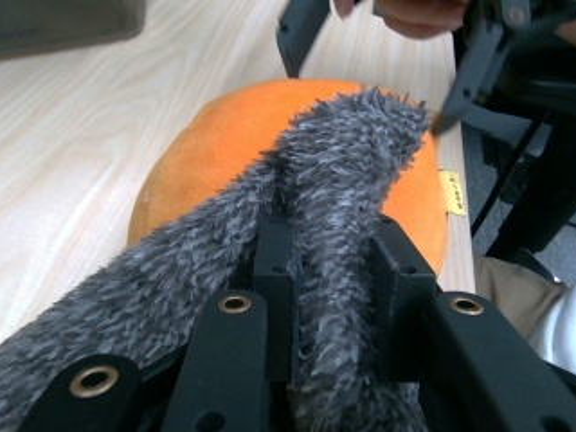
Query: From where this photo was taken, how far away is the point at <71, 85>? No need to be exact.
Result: Estimated at 26 cm.
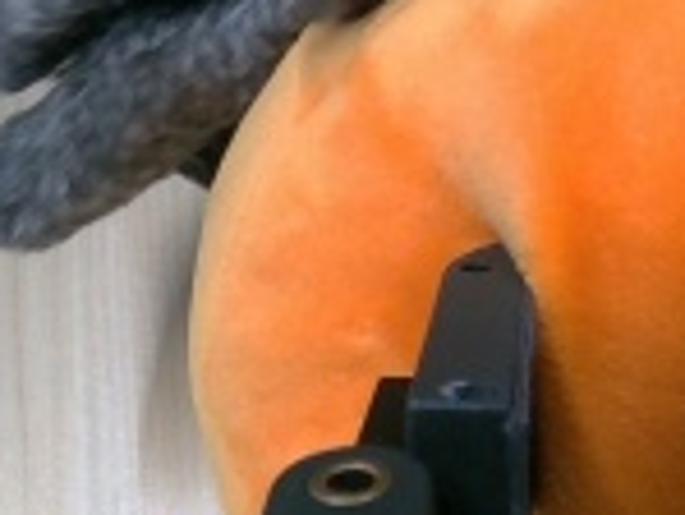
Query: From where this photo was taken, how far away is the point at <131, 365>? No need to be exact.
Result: Estimated at 24 cm.
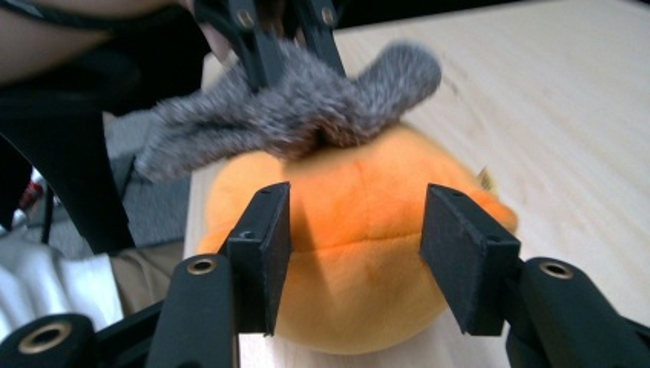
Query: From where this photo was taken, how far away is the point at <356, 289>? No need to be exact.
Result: Estimated at 10 cm.
